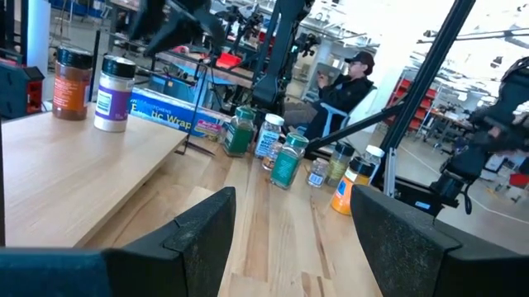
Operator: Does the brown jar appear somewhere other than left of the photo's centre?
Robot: No
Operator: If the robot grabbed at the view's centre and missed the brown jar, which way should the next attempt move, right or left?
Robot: Left
